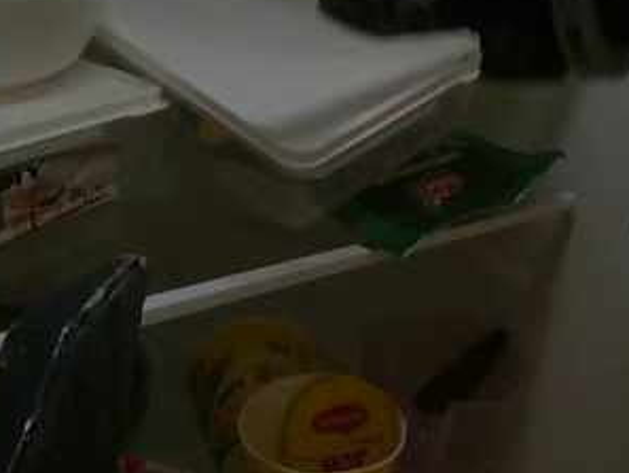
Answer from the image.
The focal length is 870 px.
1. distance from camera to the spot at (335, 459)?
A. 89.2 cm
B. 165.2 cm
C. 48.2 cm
C
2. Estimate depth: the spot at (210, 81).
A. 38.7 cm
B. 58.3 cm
A
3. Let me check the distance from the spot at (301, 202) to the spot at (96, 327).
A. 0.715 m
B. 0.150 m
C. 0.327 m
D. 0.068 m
C
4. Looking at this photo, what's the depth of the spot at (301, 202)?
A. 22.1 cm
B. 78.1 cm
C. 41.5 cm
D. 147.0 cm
C
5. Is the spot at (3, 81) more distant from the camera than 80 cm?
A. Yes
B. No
B
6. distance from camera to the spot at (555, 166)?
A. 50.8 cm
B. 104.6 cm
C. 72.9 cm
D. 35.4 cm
A
